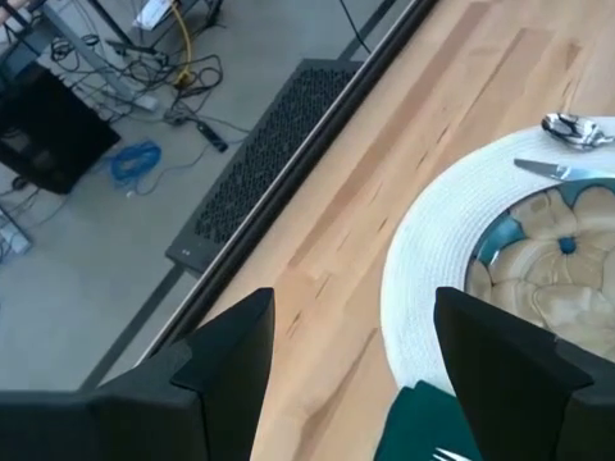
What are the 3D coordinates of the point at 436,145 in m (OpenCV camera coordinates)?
(0.150, -0.099, 0.479)

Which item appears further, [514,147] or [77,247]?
[77,247]

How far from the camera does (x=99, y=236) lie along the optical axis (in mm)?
1995

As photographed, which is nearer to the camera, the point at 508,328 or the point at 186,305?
the point at 508,328

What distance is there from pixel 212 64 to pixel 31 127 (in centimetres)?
99.4

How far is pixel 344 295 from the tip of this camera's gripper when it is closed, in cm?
32.1

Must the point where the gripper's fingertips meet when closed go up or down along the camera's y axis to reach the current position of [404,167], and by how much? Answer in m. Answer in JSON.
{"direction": "up", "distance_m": 0.094}

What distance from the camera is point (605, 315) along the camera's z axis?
314 millimetres

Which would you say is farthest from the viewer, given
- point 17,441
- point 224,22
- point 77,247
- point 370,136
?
point 224,22

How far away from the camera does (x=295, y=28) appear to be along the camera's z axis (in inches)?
90.23

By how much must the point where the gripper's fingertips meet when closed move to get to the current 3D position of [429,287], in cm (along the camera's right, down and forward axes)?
(10.3, 3.4, 28.2)

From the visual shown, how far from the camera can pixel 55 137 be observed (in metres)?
2.163

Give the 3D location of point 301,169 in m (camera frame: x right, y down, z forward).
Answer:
(-0.007, -0.077, 0.528)

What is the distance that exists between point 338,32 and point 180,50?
107.7 centimetres

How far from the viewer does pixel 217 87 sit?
89.64 inches

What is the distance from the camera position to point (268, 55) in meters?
2.252

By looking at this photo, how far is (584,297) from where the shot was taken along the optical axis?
0.326m

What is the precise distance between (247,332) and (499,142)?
0.441 m

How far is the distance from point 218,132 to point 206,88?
411 millimetres

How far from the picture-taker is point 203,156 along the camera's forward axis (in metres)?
2.003

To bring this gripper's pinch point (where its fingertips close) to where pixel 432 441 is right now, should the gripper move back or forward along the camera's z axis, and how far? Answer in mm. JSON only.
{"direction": "forward", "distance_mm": 208}

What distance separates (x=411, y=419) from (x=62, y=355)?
69.45 inches

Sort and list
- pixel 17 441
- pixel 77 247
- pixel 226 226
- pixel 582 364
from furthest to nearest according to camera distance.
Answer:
pixel 77 247 → pixel 226 226 → pixel 582 364 → pixel 17 441

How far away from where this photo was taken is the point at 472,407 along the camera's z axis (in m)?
0.086

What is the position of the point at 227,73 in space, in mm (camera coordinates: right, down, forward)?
(-443, -870, 2317)

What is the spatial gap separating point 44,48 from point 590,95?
2347mm

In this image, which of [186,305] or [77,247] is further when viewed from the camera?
[77,247]
